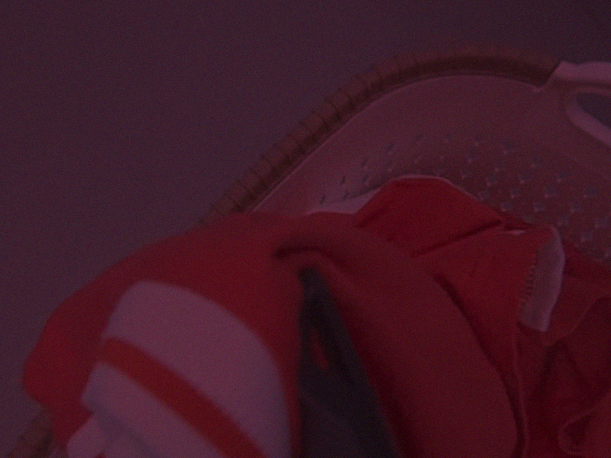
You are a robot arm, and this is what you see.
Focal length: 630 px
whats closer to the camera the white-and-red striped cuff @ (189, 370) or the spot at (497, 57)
Of the white-and-red striped cuff @ (189, 370) and the spot at (497, 57), the shallower in depth is the white-and-red striped cuff @ (189, 370).
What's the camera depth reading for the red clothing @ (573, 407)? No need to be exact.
The red clothing @ (573, 407) appears at a camera distance of 25 cm.
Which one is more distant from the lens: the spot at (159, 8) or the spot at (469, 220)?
Measured from the camera, the farther of the spot at (159, 8) and the spot at (469, 220) is the spot at (159, 8).
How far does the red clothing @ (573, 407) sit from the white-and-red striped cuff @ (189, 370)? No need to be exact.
The real-world distance between the white-and-red striped cuff @ (189, 370) and the red clothing @ (573, 407) is approximately 23 cm.
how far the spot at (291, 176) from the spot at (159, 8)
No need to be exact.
As the crow flies, the spot at (291, 176) to the spot at (159, 8) is 26 cm.
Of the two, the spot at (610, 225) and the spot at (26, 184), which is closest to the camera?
Between the spot at (610, 225) and the spot at (26, 184), the lens is nearest to the spot at (610, 225).
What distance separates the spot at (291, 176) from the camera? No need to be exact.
The z-distance from the camera to the spot at (291, 176) is 24 cm.
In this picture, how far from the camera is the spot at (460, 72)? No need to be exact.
The distance from the camera to the spot at (460, 72) is 24 cm.
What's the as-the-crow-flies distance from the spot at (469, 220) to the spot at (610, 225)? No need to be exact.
The real-world distance between the spot at (469, 220) and the spot at (610, 225) is approximately 6 cm.
